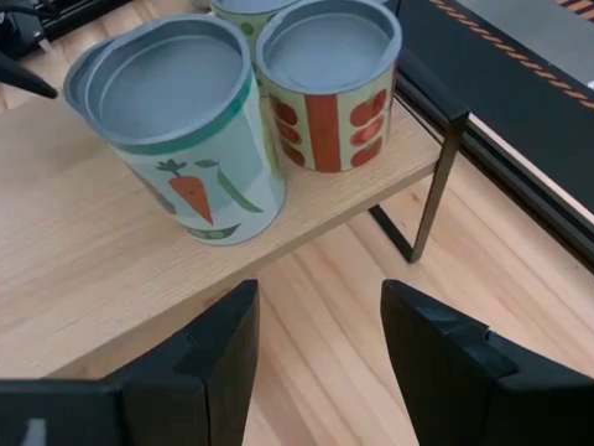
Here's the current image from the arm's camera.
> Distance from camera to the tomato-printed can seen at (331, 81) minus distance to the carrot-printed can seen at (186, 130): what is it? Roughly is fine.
5 cm behind.
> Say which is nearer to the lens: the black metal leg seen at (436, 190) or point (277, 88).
Point (277, 88) is closest.
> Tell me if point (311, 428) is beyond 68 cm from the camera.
Nope.
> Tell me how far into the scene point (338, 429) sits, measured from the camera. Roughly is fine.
Its depth is about 29 cm.
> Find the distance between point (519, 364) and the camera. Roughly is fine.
That's 6 cm.
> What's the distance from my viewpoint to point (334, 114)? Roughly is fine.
I'd say 18 cm.
